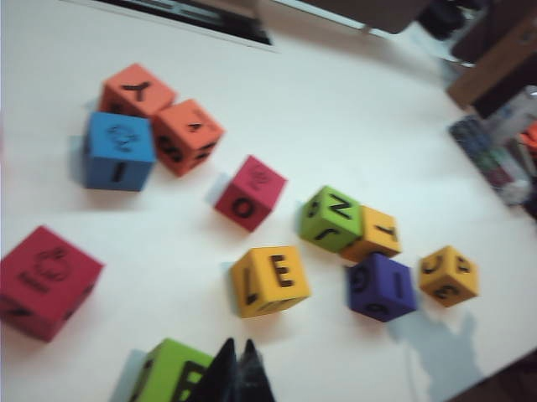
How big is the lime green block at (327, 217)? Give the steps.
Physical span ~ 7.6 cm
Edge pixels: (304, 206), (361, 235)
Apparent span = sqrt((361 - 304)**2 + (235 - 206)**2) = 64 px
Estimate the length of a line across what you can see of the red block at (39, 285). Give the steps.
Physical span ~ 7.0 cm
Edge pixels: (13, 325), (68, 242)
Apparent span = sqrt((68 - 13)**2 + (325 - 242)**2) = 100 px
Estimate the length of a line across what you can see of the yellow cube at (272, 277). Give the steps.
Physical span ~ 6.7 cm
Edge pixels: (234, 286), (304, 271)
Apparent span = sqrt((304 - 234)**2 + (286 - 271)**2) = 72 px
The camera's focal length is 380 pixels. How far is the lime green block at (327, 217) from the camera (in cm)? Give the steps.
Distance = focal length * physical span / apparent span = 380 * 7.6 / 64 = 45.1 cm
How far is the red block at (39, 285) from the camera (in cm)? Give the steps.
Distance = focal length * physical span / apparent span = 380 * 7.0 / 100 = 26.6 cm
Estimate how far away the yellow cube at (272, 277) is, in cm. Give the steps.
Distance = focal length * physical span / apparent span = 380 * 6.7 / 72 = 35.4 cm
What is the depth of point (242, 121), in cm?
50.5
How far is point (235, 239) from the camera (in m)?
0.398
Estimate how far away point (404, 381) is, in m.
0.411
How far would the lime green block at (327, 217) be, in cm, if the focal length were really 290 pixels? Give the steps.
Distance = focal length * physical span / apparent span = 290 * 7.6 / 64 = 34.4 cm
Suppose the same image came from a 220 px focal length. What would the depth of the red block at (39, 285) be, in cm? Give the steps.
Distance = focal length * physical span / apparent span = 220 * 7.0 / 100 = 15.4 cm
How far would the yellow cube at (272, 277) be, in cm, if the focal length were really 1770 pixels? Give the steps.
Distance = focal length * physical span / apparent span = 1770 * 6.7 / 72 = 164.7 cm
